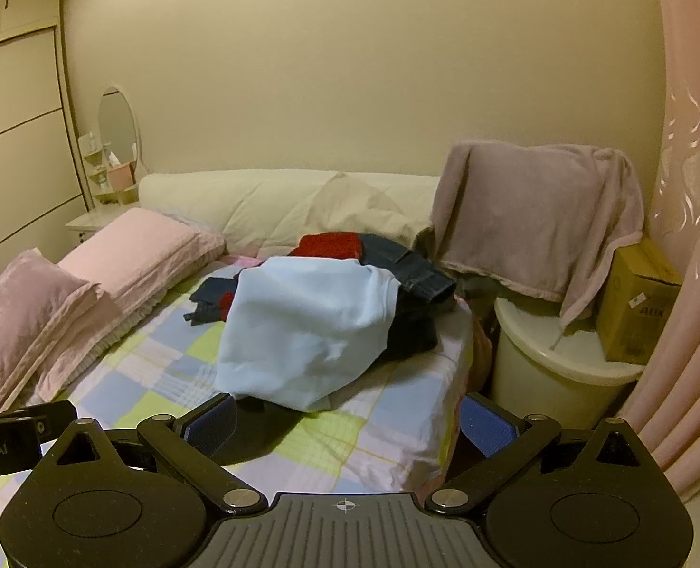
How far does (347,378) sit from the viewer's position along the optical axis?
25.12 inches

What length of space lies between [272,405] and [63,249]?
2065mm

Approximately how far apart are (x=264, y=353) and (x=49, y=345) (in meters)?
0.64

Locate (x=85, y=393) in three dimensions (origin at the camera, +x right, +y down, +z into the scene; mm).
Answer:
(-685, 268, 695)

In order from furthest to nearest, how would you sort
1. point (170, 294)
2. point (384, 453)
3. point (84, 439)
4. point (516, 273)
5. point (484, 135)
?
1. point (170, 294)
2. point (484, 135)
3. point (516, 273)
4. point (384, 453)
5. point (84, 439)

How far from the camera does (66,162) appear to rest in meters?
1.68

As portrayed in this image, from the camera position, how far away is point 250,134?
1.20m

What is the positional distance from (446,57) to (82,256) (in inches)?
49.38

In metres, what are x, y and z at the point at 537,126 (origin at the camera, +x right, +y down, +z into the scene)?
(0.502, -0.434, 0.793)

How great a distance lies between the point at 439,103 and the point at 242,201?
0.70 meters

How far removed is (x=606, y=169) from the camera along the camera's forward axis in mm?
633

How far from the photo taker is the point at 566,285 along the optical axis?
72.1cm

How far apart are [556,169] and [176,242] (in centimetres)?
107.1

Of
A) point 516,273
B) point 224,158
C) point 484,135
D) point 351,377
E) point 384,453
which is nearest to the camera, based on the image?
point 384,453

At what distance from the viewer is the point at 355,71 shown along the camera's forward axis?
94.1cm

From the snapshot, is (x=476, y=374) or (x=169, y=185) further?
(x=169, y=185)

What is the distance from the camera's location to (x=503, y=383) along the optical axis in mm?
881

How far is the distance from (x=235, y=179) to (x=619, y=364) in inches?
50.44

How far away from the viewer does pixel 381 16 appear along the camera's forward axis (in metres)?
0.82

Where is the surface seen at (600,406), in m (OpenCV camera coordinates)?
(0.623, 0.290, 0.677)

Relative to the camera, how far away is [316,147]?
1117 millimetres

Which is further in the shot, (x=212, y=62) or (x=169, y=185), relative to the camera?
(x=169, y=185)

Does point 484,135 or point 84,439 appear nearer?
point 84,439
